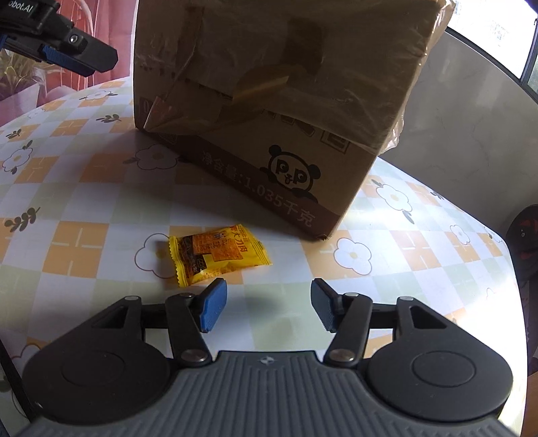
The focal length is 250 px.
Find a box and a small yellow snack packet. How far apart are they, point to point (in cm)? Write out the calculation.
Box: at (286, 99), depth ≈ 15.2 cm
Small yellow snack packet: at (200, 257), depth ≈ 16.7 cm
Gap in the image plane ≈ 12.1 cm
Depth gap = 16.7 − 15.2 = 1.5 cm
Straight-line distance = √(gap in the image plane² + depth gap²) = √(12.1² + 1.5²) = 12.2 cm
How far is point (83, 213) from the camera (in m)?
0.18
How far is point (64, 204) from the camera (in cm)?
18.1
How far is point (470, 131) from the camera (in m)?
0.98
